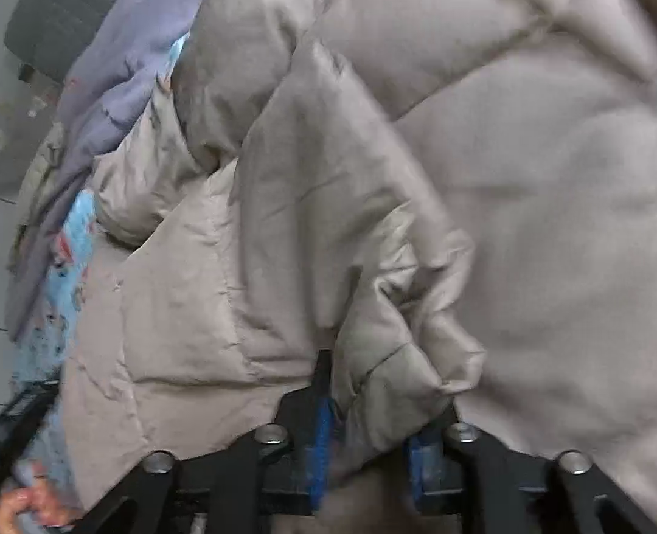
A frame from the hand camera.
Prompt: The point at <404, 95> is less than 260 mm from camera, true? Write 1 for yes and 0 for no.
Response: 1

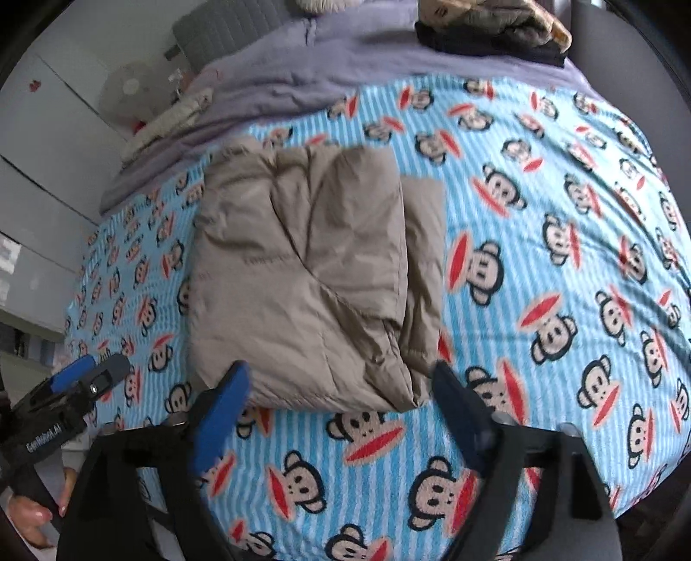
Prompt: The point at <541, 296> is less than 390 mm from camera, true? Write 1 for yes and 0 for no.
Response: 1

